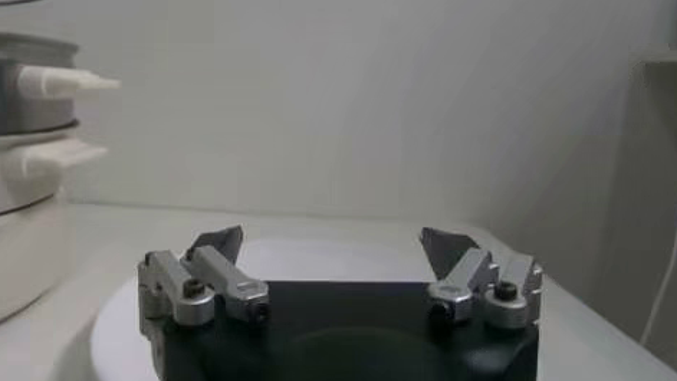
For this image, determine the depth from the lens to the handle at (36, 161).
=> Around 34.3 centimetres.
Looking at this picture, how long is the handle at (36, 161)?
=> I'd say 8.5 centimetres.
